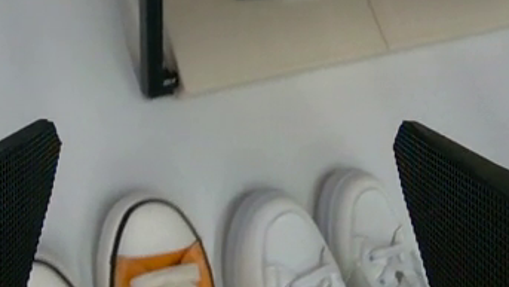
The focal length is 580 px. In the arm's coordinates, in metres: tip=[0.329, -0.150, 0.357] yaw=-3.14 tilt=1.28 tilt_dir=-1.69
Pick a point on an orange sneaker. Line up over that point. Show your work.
Orange sneaker: at (153, 275)
Going straight down, the gripper lands at: (63, 245)
Offset right in the image ≈ 0.058 m
Offset up in the image ≈ -0.023 m
Image right, in the arm's axes = (cos(yaw), sin(yaw)) = (cos(-3.14), sin(-3.14)) = (-1.000, -0.002)
Image up, in the arm's axes = (-sin(yaw), cos(yaw)) = (0.002, -1.000)
Move = offset right · image right + offset up · image up = 0.058 · (-1.000, -0.002) + (-0.023) · (0.002, -1.000) = (-0.058, 0.023) m
New position = tip + move = (0.329, -0.150) + (-0.058, 0.023) = (0.271, -0.127) m
Length of the move = √((-0.058)² + 0.023²) = 0.062 m
Lined up to begin with (within 0.02 m)? 0.062 ≥ 0.02, so no
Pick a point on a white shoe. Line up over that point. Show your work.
White shoe: at (361, 220)
Going straight down, the gripper lands at: (63, 245)
Offset right in the image ≈ 0.243 m
Offset up in the image ≈ 0.024 m
Image right, in the arm's axes = (cos(yaw), sin(yaw)) = (cos(-3.14), sin(-3.14)) = (-1.000, -0.002)
Image up, in the arm's axes = (-sin(yaw), cos(yaw)) = (0.002, -1.000)
Move = offset right · image right + offset up · image up = 0.243 · (-1.000, -0.002) + 0.024 · (0.002, -1.000) = (-0.243, -0.024) m
New position = tip + move = (0.329, -0.150) + (-0.243, -0.024) = (0.086, -0.174) m
Length of the move = √((-0.243)² + (-0.024)²) = 0.244 m
Lined up to begin with (within 0.02 m)? 0.244 ≥ 0.02, so no
